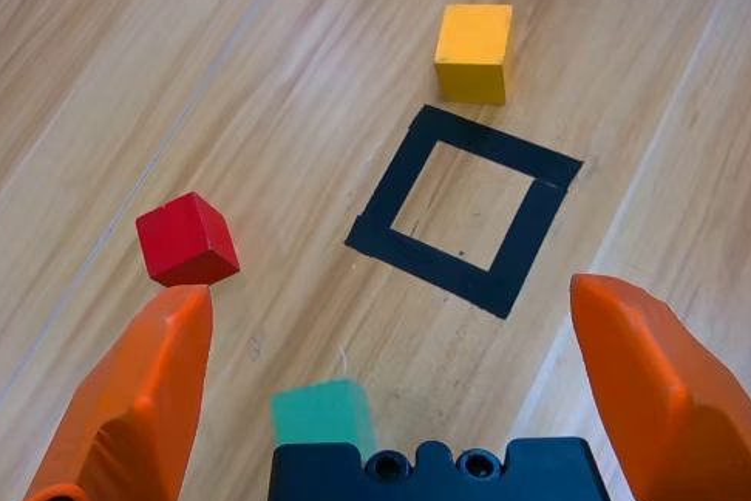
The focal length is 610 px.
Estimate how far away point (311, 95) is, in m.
0.40
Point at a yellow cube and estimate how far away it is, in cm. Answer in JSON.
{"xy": [475, 50], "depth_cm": 33.5}
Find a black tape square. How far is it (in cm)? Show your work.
Location: (425, 276)
Opposite edges: (387, 168), (541, 240)
Span in pixels = sqrt((541 - 387)^2 + (240 - 168)^2) = 170 px
Real span ≈ 10.0 cm
Distance = focal length * real span / span in pixels = 610 * 10.0 / 170 = 35.9 cm
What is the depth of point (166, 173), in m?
0.41
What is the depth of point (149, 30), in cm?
45.6
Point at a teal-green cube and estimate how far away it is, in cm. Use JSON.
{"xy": [320, 415], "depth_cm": 29.0}
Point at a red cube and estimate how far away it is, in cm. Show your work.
Location: (187, 237)
Opposite edges: (144, 256), (227, 229)
Span in pixels = sqrt((227 - 144)^2 + (256 - 229)^2) = 87 px
Real span ≈ 5.2 cm
Distance = focal length * real span / span in pixels = 610 * 5.2 / 87 = 36.5 cm
